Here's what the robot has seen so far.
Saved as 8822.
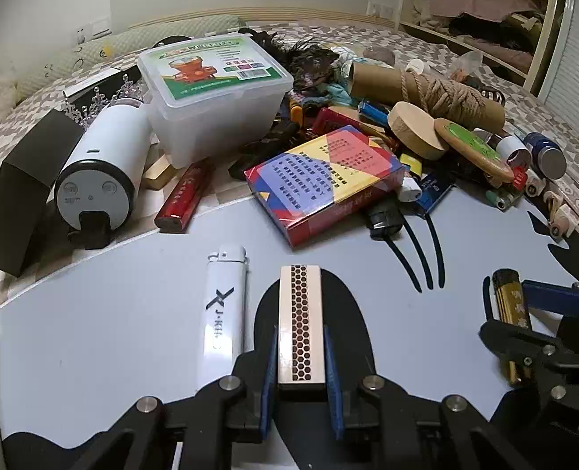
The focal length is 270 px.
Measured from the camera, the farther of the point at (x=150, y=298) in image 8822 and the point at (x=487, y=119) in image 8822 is the point at (x=487, y=119) in image 8822.
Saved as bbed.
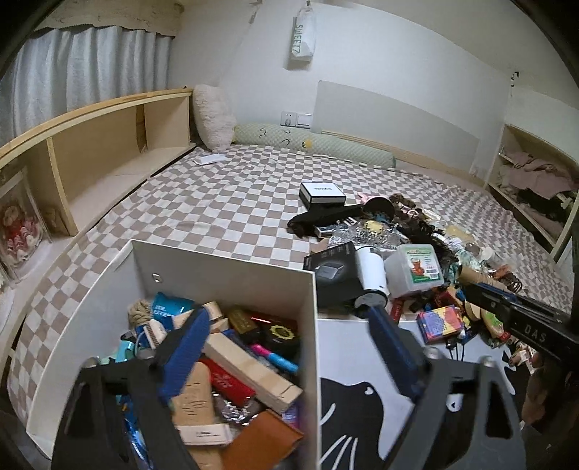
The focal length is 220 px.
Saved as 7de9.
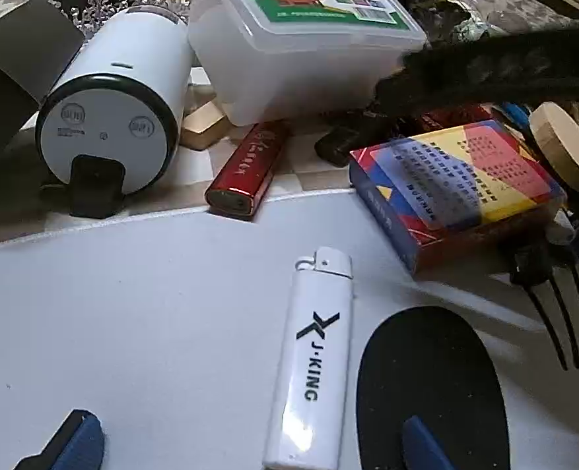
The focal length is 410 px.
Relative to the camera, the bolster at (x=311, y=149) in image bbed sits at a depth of 1051 millimetres.
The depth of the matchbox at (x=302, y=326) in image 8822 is 105 millimetres.
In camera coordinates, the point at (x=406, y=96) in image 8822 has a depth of 240 millimetres.
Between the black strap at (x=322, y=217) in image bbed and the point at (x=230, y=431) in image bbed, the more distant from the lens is the black strap at (x=322, y=217) in image bbed.
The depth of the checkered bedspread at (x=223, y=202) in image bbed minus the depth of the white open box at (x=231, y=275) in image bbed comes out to 310 millimetres.
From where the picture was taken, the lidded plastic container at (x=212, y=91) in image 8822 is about 154 millimetres away.
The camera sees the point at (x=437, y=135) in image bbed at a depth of 1022 millimetres.
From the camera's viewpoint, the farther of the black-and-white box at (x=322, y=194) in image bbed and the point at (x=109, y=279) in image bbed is the black-and-white box at (x=322, y=194) in image bbed.
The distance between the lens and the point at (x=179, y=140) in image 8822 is 167 millimetres.
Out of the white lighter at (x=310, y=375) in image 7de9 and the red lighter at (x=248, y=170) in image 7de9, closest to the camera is the white lighter.
